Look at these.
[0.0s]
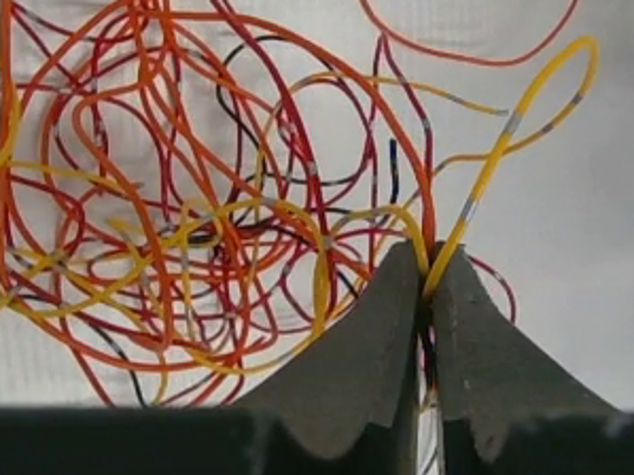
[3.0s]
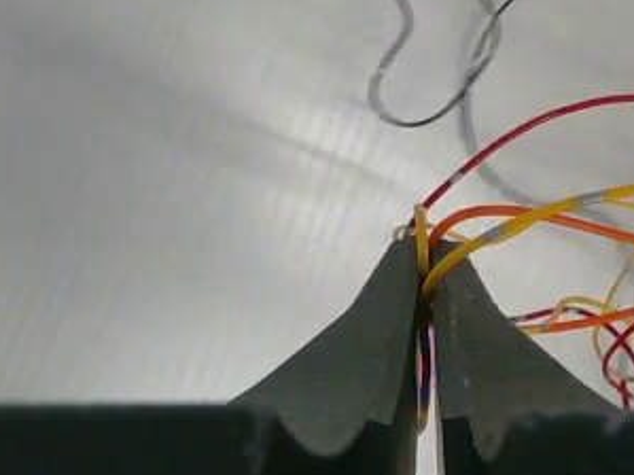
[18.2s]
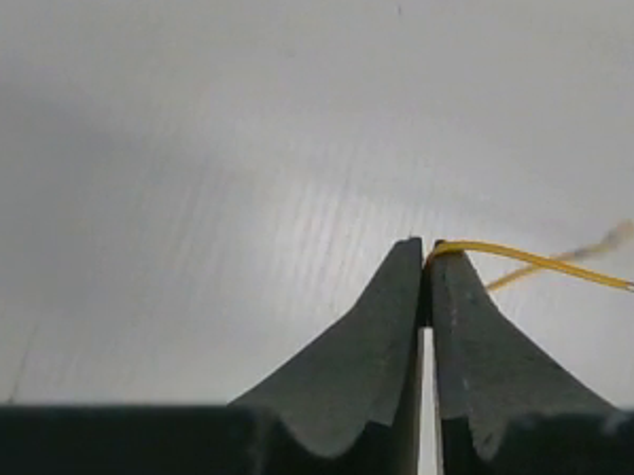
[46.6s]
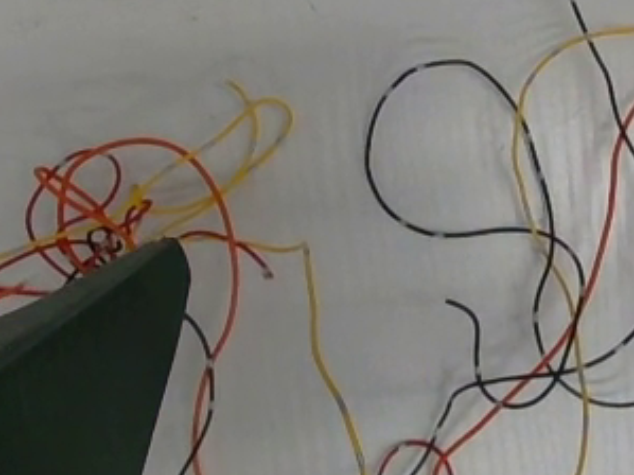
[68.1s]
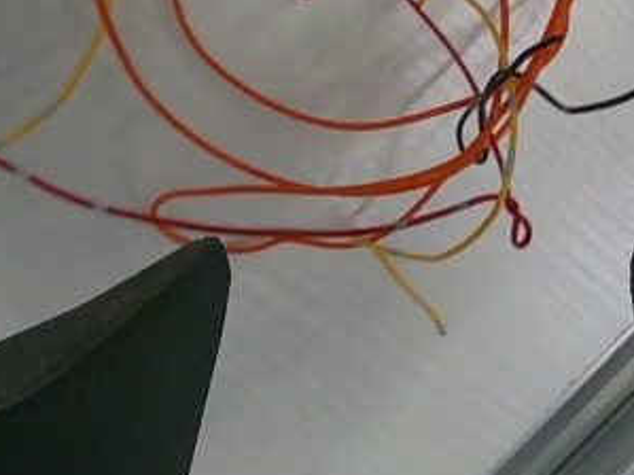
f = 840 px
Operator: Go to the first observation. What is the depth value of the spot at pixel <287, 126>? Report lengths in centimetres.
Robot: About 27.4 centimeters from the camera.
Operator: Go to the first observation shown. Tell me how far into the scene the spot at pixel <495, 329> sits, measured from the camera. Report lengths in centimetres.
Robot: The camera is 9.6 centimeters from the spot at pixel <495, 329>.
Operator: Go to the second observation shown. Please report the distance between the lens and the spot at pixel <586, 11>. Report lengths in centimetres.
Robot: I'd say 28.1 centimeters.
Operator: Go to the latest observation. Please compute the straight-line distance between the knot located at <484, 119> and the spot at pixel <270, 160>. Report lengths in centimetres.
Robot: ~5.7 centimeters
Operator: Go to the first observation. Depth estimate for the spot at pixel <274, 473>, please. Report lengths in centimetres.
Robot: 3.5 centimeters.
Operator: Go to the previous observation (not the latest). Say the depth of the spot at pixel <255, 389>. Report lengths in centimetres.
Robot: Estimated at 28.7 centimeters.
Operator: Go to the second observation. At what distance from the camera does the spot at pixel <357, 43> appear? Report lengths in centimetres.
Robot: Somewhere near 27.0 centimeters.
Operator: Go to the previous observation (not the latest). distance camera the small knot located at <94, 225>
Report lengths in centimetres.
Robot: Estimated at 28.5 centimeters.
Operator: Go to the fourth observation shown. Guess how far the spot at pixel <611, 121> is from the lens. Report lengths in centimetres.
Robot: 26.7 centimeters from the camera.
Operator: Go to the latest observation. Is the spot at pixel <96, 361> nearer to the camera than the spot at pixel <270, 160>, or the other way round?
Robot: Should be the spot at pixel <96, 361>.
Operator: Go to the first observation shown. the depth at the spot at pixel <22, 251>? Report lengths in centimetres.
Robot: It's about 24.7 centimeters away.
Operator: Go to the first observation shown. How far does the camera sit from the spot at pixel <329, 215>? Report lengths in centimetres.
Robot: About 29.0 centimeters.
